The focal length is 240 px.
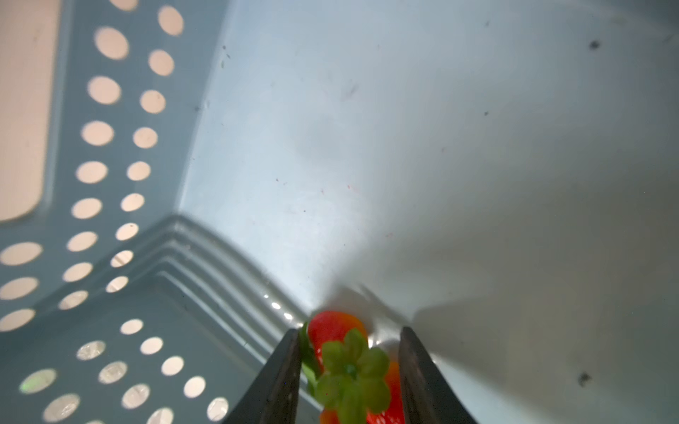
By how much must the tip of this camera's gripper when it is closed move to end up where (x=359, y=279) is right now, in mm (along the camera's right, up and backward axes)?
(7, 23, -5)

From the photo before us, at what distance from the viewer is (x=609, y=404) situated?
0.264 feet

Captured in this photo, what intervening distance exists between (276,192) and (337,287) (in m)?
0.047

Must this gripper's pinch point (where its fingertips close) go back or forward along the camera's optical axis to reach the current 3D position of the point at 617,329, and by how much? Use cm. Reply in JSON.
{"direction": "back", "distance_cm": 1.9}

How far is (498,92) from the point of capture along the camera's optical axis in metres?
0.077

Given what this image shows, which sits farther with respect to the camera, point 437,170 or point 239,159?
point 239,159

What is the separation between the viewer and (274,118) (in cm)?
10.1

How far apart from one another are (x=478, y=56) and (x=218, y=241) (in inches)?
5.13

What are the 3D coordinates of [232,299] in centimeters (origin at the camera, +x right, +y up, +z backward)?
(-5.6, -4.3, -12.2)

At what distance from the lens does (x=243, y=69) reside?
4.03 inches

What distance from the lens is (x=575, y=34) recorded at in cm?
7.0

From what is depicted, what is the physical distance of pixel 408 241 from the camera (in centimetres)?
9.2

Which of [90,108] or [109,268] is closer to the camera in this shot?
[90,108]

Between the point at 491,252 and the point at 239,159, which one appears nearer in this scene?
the point at 491,252

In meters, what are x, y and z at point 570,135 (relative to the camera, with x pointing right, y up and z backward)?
(0.071, 0.022, -0.074)

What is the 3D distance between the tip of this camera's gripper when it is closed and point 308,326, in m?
0.016

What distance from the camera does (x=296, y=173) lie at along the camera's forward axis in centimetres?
10.2

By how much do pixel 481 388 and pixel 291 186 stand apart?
107 mm

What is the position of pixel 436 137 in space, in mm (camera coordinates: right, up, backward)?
(34, 24, -85)

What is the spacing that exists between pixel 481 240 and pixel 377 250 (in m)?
0.037

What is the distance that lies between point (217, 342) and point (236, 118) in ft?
0.360

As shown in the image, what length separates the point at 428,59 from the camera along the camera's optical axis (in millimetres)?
82

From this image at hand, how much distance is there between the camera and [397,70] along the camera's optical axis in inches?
3.35

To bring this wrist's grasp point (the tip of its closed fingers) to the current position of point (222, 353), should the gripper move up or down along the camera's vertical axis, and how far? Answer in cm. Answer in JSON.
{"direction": "down", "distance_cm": 2.1}

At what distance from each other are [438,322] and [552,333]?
37mm
